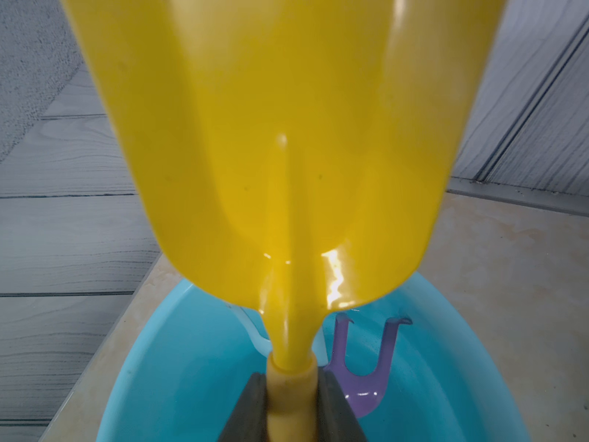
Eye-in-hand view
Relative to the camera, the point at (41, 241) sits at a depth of 0.361 m.
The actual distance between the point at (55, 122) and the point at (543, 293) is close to 0.635 m.
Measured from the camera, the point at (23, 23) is 0.331 m away.
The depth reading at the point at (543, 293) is 0.247 m.
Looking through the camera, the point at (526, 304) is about 0.247 m away.
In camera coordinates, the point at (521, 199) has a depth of 0.304 m.
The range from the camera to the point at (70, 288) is 0.396 m.
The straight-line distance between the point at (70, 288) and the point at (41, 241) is 0.083 m.
